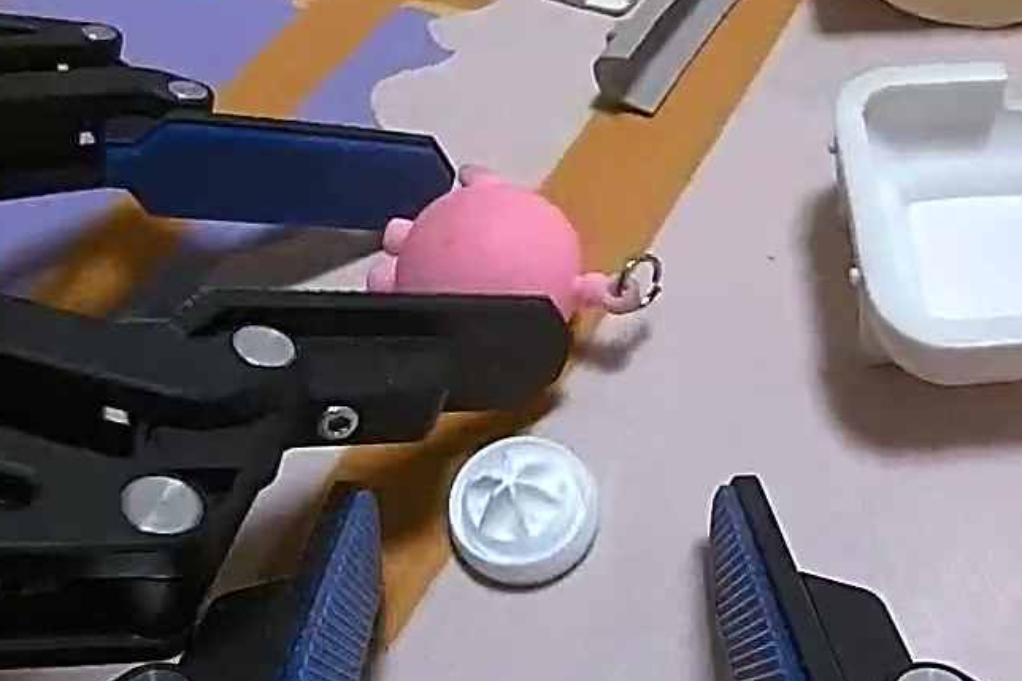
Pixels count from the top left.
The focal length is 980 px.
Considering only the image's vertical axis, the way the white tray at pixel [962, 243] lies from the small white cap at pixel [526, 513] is up.
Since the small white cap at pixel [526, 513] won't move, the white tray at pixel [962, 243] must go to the left in the image to meet it.
